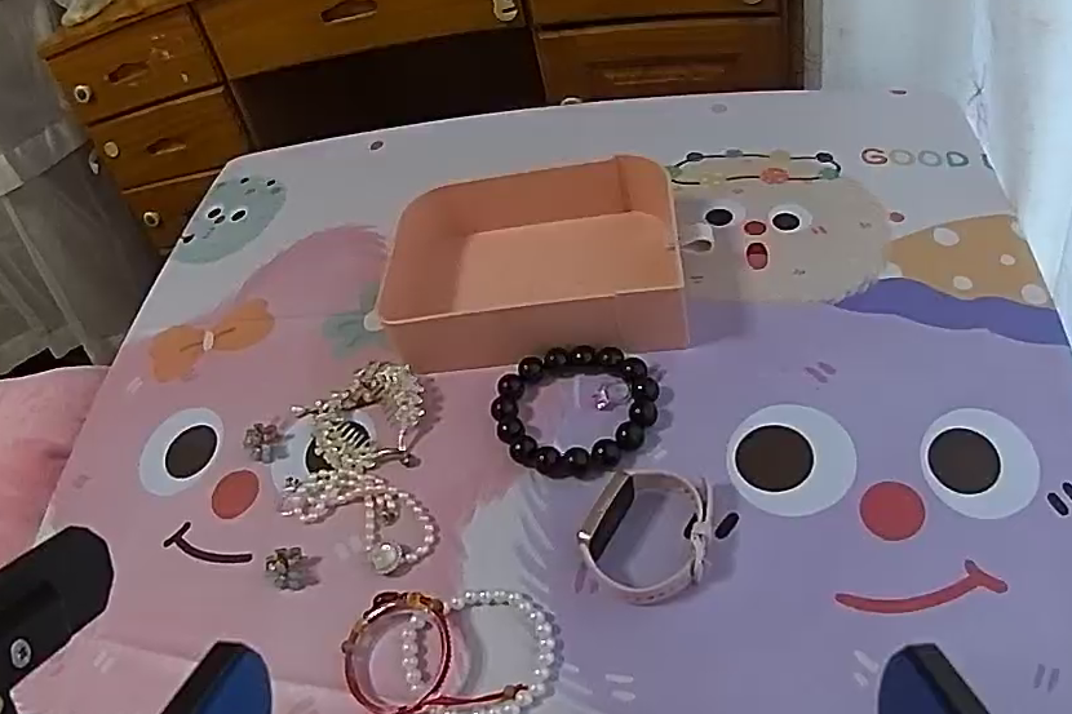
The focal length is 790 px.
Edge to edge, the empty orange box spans 19 cm.
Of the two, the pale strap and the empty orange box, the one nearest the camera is the pale strap.
